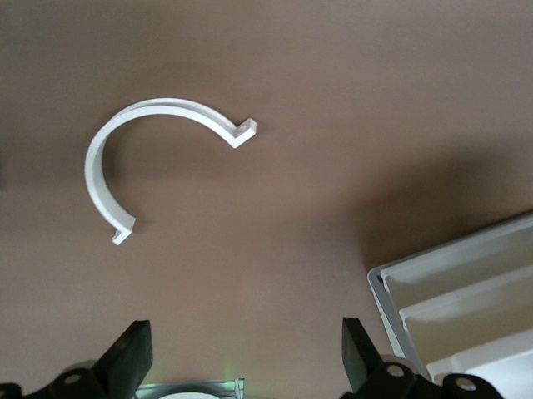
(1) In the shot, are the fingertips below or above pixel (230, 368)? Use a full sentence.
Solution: In the shot, the fingertips are above pixel (230, 368).
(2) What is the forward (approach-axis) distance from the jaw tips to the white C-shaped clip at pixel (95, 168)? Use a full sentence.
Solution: The remaining forward travel before the fingers are even with the white C-shaped clip at pixel (95, 168) is 14.4 centimeters.
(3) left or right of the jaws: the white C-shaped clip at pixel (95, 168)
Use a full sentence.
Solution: With respect to the fingers, the white C-shaped clip at pixel (95, 168) is located on the left.
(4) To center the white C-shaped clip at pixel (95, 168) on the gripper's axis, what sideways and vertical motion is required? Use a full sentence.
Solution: The in-plane displacement from the gripper axis to the white C-shaped clip at pixel (95, 168) amounts to 15.3 centimeters to the left and 8.3 centimeters up.
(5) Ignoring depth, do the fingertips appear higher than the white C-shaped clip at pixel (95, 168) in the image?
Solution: No.
